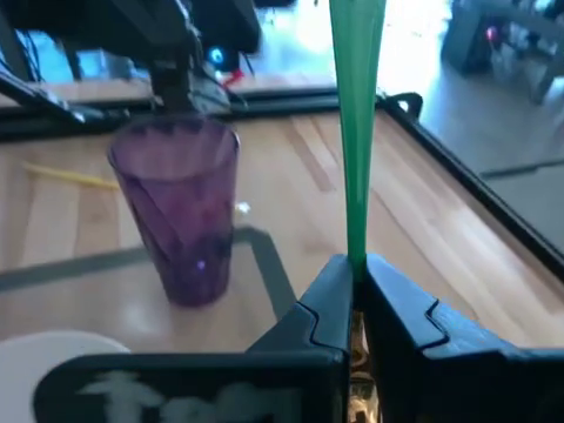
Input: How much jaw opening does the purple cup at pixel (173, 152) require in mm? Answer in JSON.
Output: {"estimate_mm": 76}
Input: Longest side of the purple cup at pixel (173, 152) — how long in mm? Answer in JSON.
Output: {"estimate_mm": 152}
